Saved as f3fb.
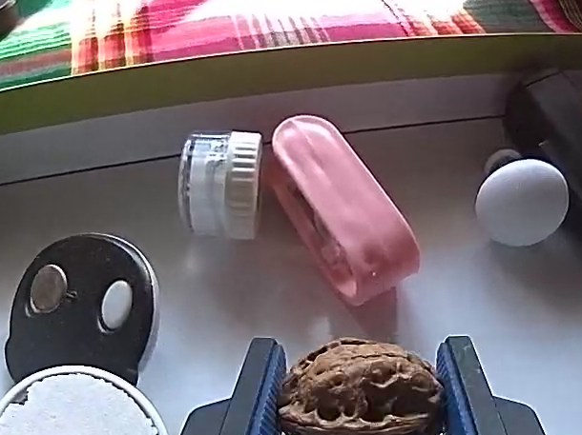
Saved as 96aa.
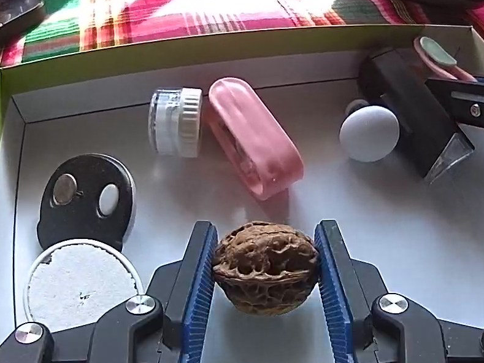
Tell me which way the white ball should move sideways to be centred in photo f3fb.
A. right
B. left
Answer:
B
